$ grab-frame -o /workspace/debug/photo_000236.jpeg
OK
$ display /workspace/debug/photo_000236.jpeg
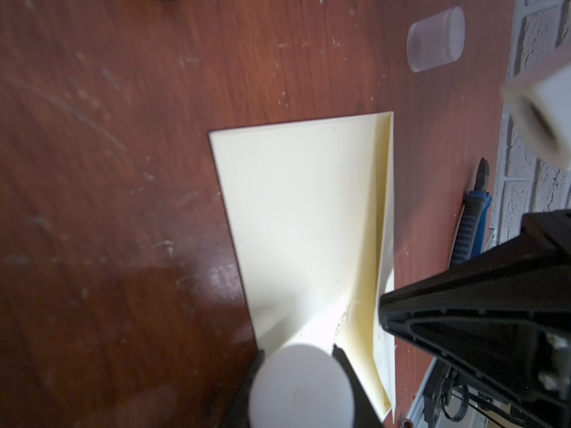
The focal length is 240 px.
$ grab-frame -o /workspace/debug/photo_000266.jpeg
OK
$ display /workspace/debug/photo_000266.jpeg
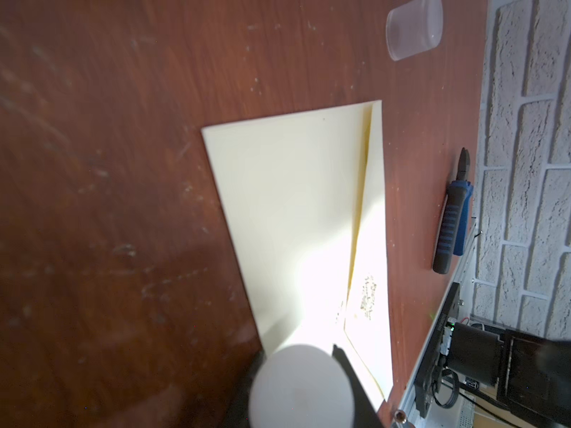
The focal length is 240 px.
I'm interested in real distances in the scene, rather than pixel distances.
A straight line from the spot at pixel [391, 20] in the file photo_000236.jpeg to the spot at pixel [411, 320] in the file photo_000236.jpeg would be 5.9 inches long.
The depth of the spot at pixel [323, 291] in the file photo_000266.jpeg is 4.7 inches.
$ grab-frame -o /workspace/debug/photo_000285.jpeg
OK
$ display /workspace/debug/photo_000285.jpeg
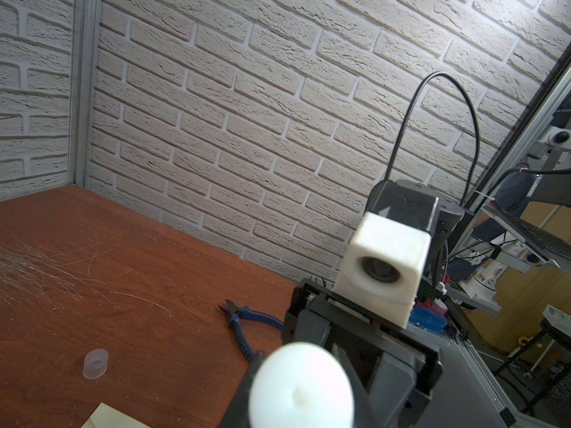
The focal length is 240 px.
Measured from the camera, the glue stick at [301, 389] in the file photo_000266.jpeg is 2.1 inches away.
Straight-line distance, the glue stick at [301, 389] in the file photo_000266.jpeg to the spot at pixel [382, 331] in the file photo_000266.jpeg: 6.2 inches.
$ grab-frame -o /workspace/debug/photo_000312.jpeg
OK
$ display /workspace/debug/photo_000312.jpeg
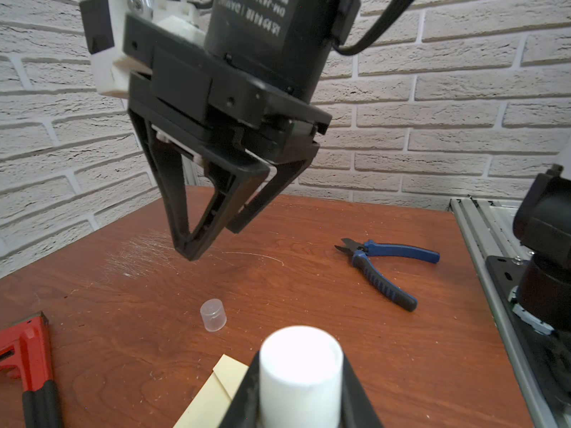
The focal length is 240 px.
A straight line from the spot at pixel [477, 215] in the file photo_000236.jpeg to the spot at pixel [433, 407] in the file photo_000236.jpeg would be 8.6 inches long.
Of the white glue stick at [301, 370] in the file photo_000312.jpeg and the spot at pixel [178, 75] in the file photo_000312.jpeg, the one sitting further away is the spot at pixel [178, 75] in the file photo_000312.jpeg.
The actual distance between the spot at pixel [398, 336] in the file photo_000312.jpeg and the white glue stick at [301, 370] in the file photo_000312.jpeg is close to 9.6 inches.
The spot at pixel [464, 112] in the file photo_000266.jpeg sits 12.8 inches from the camera.
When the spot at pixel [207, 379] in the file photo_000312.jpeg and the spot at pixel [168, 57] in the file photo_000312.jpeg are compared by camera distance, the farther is the spot at pixel [207, 379] in the file photo_000312.jpeg.
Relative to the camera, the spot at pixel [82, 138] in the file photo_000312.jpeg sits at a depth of 21.4 inches.
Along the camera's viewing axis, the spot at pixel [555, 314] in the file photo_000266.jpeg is 19.2 inches out.
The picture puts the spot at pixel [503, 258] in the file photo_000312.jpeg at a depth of 13.1 inches.
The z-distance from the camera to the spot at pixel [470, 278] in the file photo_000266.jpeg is 22.4 inches.
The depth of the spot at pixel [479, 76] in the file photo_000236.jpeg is 10.6 inches.
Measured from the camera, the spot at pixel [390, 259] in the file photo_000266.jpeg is 7.2 inches away.
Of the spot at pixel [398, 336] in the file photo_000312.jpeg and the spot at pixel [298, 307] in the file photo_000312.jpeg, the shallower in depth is the spot at pixel [398, 336] in the file photo_000312.jpeg.
